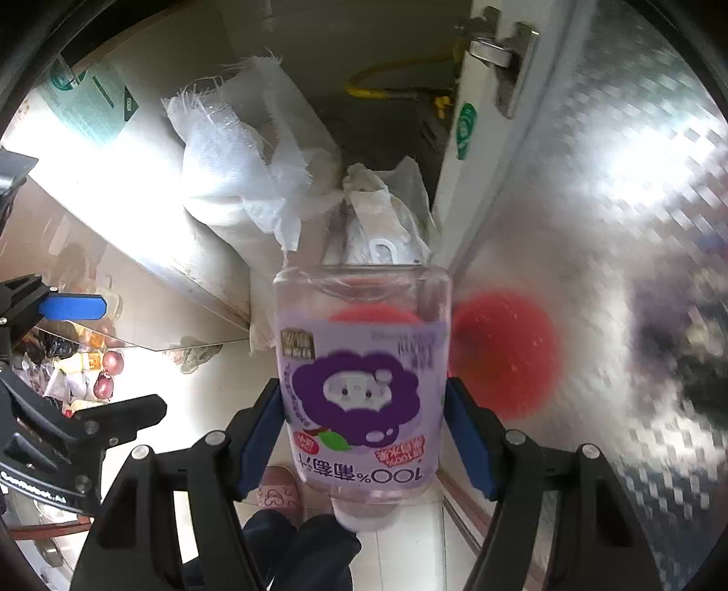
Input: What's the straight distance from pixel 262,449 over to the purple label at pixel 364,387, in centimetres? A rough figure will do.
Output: Around 4 centimetres, point to point.
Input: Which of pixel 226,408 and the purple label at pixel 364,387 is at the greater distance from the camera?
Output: It would be pixel 226,408.
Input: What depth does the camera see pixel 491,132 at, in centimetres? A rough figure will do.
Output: I'd estimate 13 centimetres.
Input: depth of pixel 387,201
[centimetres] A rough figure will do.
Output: I'd say 33 centimetres.
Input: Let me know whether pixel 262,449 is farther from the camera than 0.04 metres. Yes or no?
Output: Yes
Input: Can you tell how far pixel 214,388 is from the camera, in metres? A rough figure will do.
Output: That's 0.63 metres.
